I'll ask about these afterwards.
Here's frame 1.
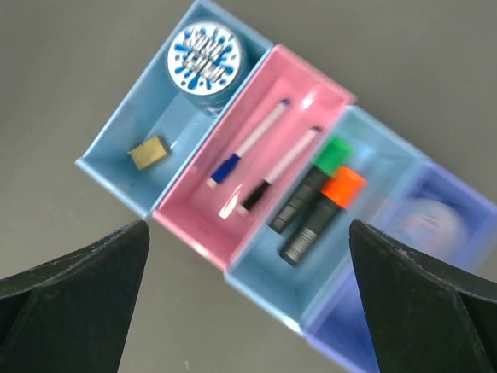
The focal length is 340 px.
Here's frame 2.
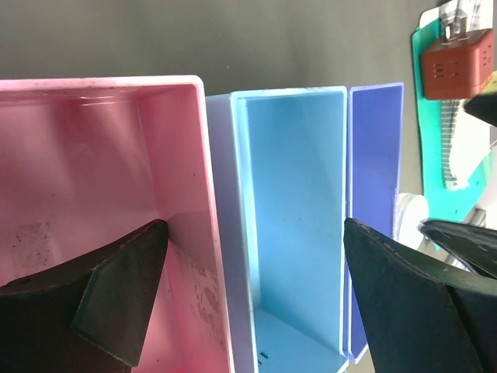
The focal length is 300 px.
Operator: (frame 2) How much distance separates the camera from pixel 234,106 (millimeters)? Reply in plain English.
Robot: The camera depth at pixel 234,106 is 109 millimetres.
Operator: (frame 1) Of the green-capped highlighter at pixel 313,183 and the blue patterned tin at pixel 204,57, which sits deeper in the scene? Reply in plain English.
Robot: For the green-capped highlighter at pixel 313,183 versus the blue patterned tin at pixel 204,57, the deeper object is the green-capped highlighter.
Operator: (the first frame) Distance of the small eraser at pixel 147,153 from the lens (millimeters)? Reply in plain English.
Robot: The z-distance from the camera to the small eraser at pixel 147,153 is 328 millimetres.
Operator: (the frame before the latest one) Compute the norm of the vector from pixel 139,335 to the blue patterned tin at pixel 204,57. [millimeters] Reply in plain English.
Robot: The straight-line distance between pixel 139,335 and the blue patterned tin at pixel 204,57 is 279 millimetres.
